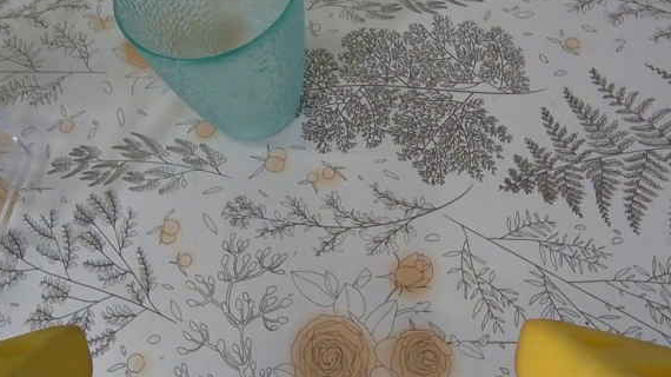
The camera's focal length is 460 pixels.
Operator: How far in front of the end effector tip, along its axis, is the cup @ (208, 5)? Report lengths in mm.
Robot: 181 millimeters
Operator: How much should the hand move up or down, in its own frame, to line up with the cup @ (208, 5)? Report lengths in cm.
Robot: up: 4.9 centimeters
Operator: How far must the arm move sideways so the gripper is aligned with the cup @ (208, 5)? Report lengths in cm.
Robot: left: 4.6 centimeters
